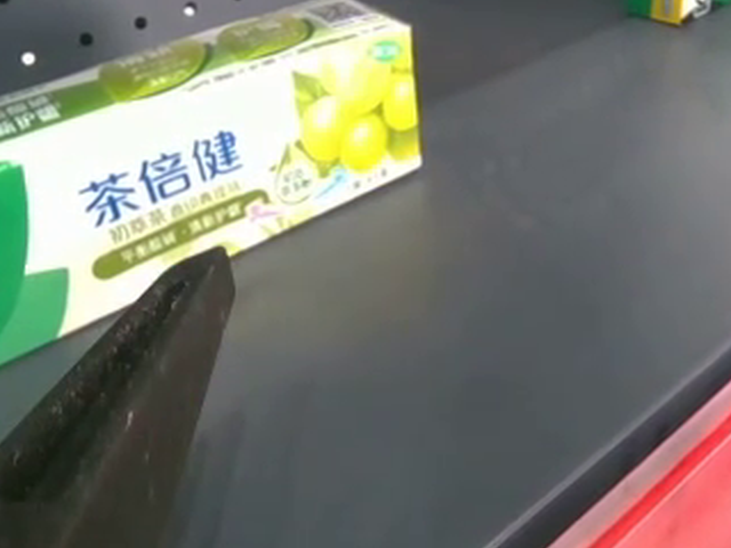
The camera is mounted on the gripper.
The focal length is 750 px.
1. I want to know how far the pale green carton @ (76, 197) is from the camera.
206 millimetres
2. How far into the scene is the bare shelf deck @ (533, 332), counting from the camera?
199 millimetres
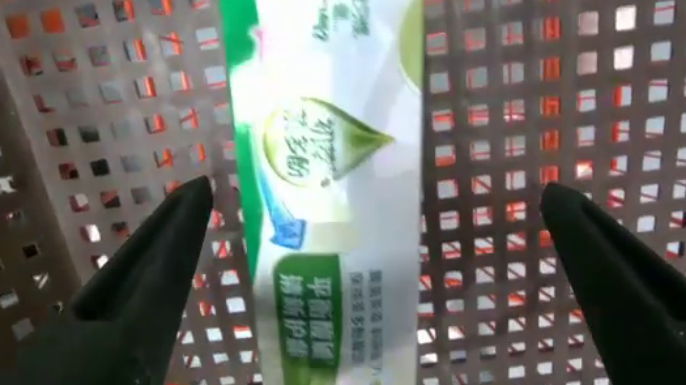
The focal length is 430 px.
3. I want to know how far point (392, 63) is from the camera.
103 millimetres
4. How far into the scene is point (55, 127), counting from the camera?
145 millimetres
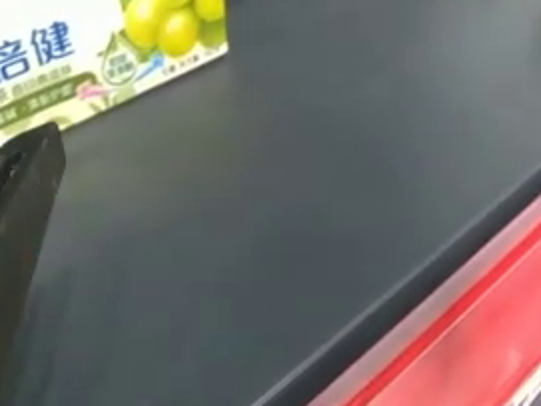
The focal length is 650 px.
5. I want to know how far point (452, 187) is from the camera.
207 millimetres
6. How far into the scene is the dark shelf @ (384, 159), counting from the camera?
218 millimetres
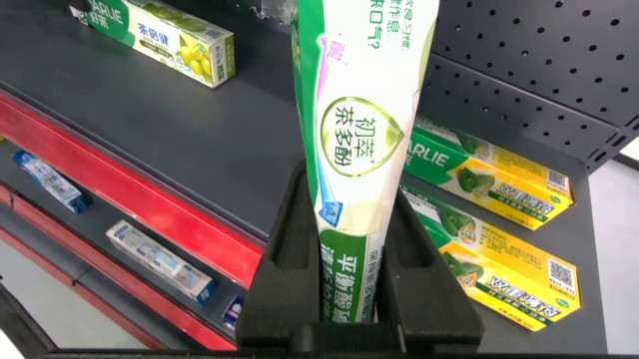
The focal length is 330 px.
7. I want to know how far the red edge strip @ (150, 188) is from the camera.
275 millimetres
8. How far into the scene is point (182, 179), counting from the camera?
282 millimetres
